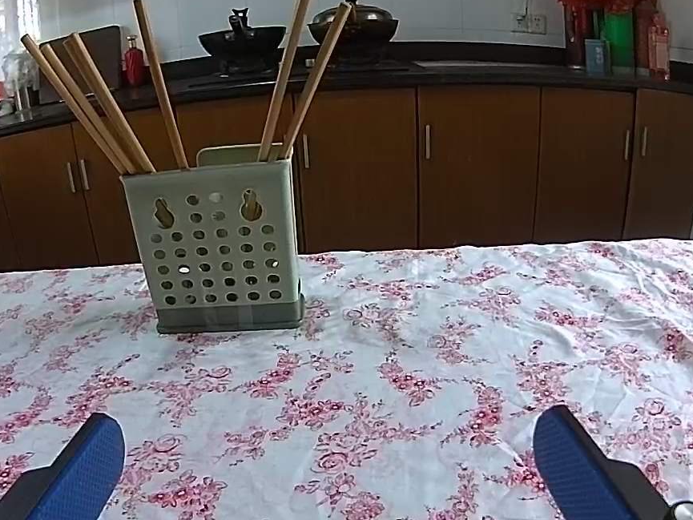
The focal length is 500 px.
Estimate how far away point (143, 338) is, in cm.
41.4
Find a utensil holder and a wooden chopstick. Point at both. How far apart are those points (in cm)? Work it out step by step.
Utensil holder: pixel (217, 267), depth ≈ 39.8 cm
Wooden chopstick: pixel (297, 28), depth ≈ 29.1 cm
Gap in the image plane ≈ 16.8 cm
Depth gap = 39.8 - 29.1 = 10.7 cm
Total distance = √(gap in the image plane² + depth gap²) = √(16.8² + 10.7²) = 19.9 cm
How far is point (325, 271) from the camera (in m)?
0.519
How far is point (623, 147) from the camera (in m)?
1.514
